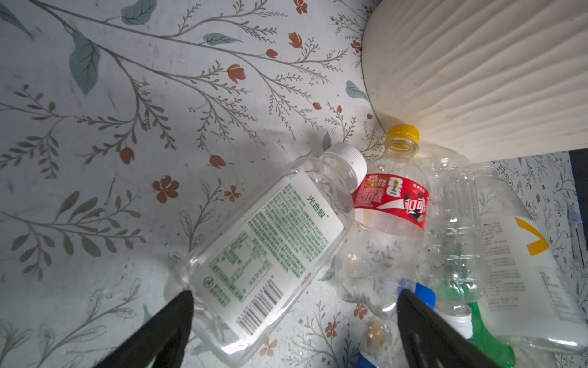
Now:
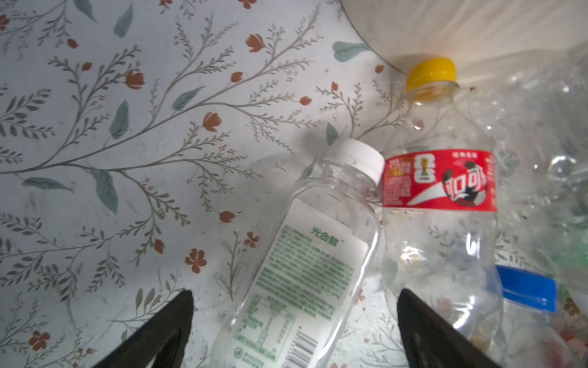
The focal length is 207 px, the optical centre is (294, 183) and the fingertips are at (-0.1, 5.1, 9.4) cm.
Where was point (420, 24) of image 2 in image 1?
[410, 101]
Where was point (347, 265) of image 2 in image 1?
[324, 237]
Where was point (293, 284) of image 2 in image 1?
[278, 236]
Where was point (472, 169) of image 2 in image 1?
[420, 199]
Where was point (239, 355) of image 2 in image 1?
[209, 285]
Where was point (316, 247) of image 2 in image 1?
[306, 213]
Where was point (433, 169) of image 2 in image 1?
[400, 189]
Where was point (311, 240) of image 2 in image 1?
[304, 205]
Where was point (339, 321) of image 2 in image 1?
[300, 288]
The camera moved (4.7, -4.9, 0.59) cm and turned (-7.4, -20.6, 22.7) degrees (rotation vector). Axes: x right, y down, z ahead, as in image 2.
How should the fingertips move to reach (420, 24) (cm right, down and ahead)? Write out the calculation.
In image 1: (410, 101)
Lens distortion: small
Corrected for the turn = (410, 101) rotated by (7.4, 20.6, -22.7) degrees = (483, -39)
Disparity in x = 483 - 420 = 63 px
Pixels from centre = 483 - 294 = 189 px
Depth = (focal length × move right - pixels from centre × move ahead) / disparity = (207 × 4.7 - 189 × 0.59) / 63 = (972.9 - 111.51) / 63 = 861.39 / 63 = 13.7 cm
Right of the camera ≈ 8.3 cm
Down from the camera ≈ -9.8 cm
From the fingertips = (right, down, depth) - fingertips = (8.3, -9.8, 13.7) - (-0.1, 5.1, 9.4) = (8.4, -14.9, 4.3) cm
Is that point where the fingertips would close? no
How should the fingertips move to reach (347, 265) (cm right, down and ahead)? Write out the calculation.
In image 1: (324, 237)
Lens distortion: small
Corrected for the turn = (324, 237) rotated by (7.4, 20.6, -22.7) degrees = (421, 182)
Disparity in y = 182 - 265 = -83 px
Pixels from centre = 182 - 183 = -1 px
Depth = (focal length × move down - pixels from centre × move ahead) / disparity = (207 × (-4.9) - (-1) × 0.59) / (-83) = (-1014.3 - (-0.59)) / (-83) = -1013.71 / (-83) = 12.2 cm
Right of the camera ≈ 3.1 cm
Down from the camera ≈ 4.5 cm
From the fingertips = (right, down, depth) - fingertips = (3.1, 4.5, 12.2) - (-0.1, 5.1, 9.4) = (3.2, -0.6, 2.8) cm
Is that point where the fingertips would close? no
